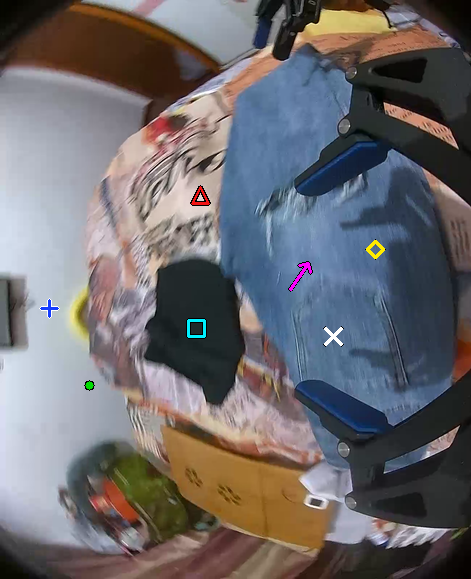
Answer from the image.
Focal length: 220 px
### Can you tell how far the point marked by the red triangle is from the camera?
Seen from the camera, the point marked by the red triangle lies at a depth of 30.4 cm.

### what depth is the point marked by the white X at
The point marked by the white X lies at roughly 20.2 cm from the camera.

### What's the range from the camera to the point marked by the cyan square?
Relative to the camera, the point marked by the cyan square sits at a depth of 42.3 cm.

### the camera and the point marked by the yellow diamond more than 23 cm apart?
no

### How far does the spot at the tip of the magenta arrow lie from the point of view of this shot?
From the lens, the spot at the tip of the magenta arrow is about 20.7 cm away.

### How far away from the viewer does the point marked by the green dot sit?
In camera coordinates, the point marked by the green dot has a depth of 107.0 cm.

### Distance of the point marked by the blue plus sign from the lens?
Looking through the camera, the point marked by the blue plus sign is about 96.4 cm away.

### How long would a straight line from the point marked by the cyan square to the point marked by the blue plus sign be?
Taking depth into account, the point marked by the cyan square and the point marked by the blue plus sign are 114.3 cm apart.

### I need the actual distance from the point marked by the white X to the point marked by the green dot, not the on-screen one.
The point marked by the green dot lies at a distance from the point marked by the white X of about 142.9 cm.

